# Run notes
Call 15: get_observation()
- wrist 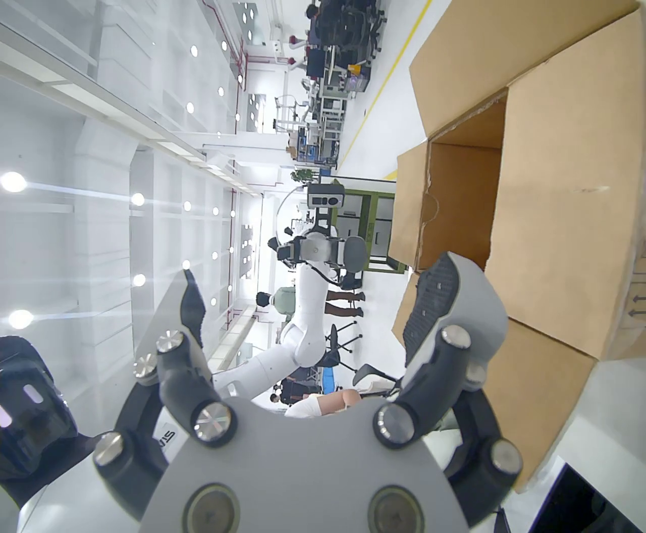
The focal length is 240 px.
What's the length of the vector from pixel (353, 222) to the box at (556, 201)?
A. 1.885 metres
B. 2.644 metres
A.
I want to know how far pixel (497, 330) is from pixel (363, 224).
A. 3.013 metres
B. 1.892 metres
B.
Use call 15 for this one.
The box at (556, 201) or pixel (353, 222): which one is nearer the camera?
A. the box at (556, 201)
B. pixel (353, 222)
A.
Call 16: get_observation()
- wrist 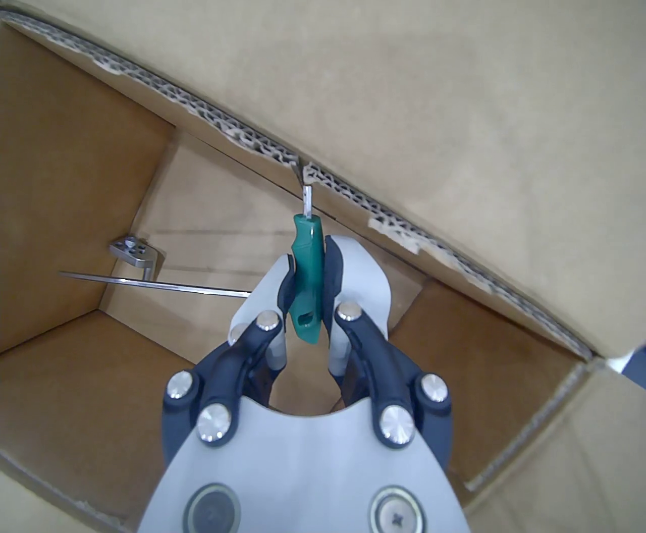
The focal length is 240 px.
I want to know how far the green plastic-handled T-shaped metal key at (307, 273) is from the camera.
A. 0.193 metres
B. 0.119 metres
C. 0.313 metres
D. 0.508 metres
B.
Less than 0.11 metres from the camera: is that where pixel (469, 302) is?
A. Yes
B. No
B.
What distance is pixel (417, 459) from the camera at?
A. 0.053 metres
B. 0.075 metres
A.
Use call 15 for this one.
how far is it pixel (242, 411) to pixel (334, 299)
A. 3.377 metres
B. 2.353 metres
A.
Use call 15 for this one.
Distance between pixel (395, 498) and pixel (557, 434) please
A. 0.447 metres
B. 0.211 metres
B.
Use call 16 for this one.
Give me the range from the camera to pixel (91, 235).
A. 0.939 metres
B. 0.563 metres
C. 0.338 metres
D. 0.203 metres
D.
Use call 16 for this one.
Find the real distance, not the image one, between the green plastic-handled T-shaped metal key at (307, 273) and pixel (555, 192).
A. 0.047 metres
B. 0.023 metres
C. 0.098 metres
C.
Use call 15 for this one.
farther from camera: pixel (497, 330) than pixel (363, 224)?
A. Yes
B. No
B.
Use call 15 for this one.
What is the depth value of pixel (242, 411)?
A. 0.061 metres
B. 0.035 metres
A.
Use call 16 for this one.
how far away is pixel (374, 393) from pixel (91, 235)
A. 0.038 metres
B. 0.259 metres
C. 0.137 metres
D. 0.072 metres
B.
